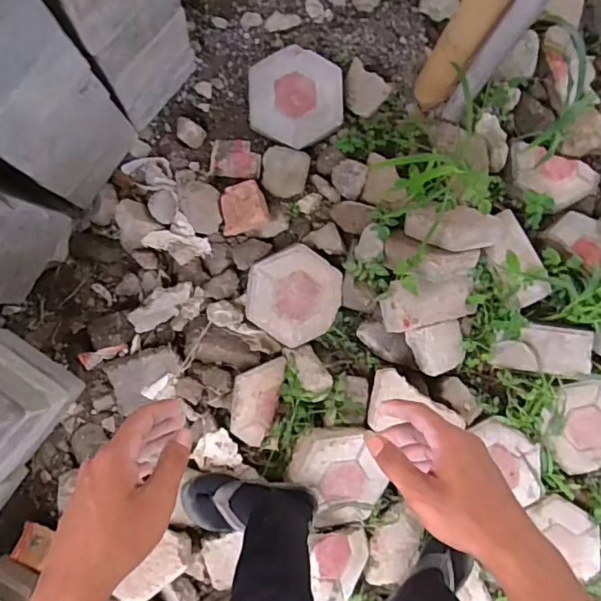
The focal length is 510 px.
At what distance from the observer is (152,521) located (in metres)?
0.345

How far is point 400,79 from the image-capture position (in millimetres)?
1162

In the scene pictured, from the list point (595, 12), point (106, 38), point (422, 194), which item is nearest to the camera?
point (106, 38)

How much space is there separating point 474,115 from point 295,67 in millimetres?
410

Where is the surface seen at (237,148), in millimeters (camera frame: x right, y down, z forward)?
(-139, -334, 1135)

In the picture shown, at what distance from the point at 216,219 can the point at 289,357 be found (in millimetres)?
333

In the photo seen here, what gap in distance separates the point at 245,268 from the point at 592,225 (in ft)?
2.543

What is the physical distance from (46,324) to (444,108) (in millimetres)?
998

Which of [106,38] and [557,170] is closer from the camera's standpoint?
[106,38]

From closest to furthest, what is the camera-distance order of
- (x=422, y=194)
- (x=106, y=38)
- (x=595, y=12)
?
(x=106, y=38) < (x=422, y=194) < (x=595, y=12)

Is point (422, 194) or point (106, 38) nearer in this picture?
point (106, 38)

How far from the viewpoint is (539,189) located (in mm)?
1133

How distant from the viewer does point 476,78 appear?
0.977 m

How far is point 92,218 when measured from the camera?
1.116 metres

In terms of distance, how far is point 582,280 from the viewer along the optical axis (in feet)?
3.517

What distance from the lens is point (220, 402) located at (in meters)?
1.116

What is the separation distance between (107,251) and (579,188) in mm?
1060

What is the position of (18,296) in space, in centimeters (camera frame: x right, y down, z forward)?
(-56.3, -0.7, 102.7)

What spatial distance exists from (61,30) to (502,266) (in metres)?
0.900

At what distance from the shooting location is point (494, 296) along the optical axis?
1.117m

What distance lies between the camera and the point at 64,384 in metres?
0.959

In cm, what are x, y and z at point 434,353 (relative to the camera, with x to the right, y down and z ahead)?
(28.2, 11.1, 108.0)
